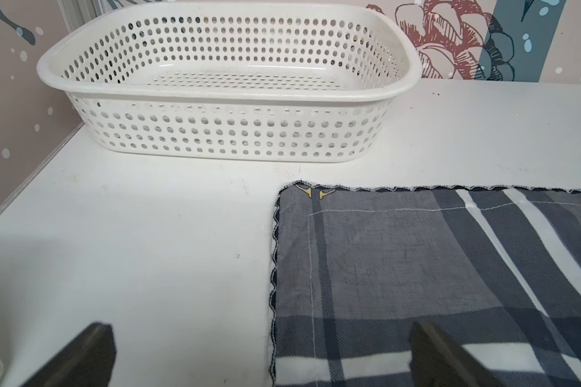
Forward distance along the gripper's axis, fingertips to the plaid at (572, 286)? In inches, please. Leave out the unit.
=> 3.6
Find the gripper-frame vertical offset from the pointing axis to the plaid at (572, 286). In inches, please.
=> down by 3.3
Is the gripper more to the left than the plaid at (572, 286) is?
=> Yep.
